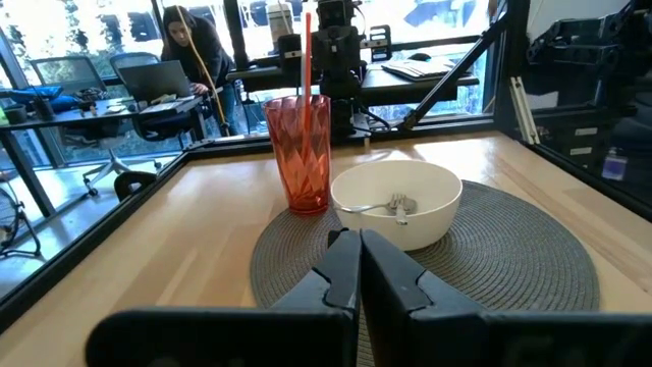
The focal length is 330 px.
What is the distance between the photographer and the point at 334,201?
0.37 metres

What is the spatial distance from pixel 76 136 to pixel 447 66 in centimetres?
228.7

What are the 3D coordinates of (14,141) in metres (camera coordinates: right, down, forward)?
(-1.902, -0.277, 1.978)

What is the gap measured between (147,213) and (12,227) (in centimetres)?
190.3

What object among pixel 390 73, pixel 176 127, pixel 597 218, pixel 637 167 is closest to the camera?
pixel 597 218

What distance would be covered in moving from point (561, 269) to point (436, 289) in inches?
13.20

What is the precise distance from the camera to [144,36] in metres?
2.73

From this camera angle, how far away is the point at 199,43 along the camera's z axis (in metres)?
2.21

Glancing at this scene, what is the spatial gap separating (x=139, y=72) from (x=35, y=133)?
1792mm

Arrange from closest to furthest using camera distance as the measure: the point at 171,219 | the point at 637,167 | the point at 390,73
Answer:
the point at 171,219, the point at 637,167, the point at 390,73

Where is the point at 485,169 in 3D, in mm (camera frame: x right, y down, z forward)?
(268, -29, 563)

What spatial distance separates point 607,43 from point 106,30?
329.7 cm

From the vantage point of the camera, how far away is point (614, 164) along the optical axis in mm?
756

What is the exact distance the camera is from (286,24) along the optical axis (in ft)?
4.31

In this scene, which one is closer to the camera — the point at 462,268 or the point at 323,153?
the point at 462,268

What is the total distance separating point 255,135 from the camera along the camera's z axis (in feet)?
2.83

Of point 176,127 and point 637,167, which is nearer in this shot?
point 637,167

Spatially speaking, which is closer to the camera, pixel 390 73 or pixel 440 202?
pixel 440 202

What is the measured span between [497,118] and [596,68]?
0.26 metres

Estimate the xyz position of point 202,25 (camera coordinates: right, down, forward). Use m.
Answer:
(-0.856, -1.084, 2.208)

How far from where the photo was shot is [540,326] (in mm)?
34

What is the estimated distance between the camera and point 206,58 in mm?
2226

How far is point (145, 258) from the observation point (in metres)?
0.43
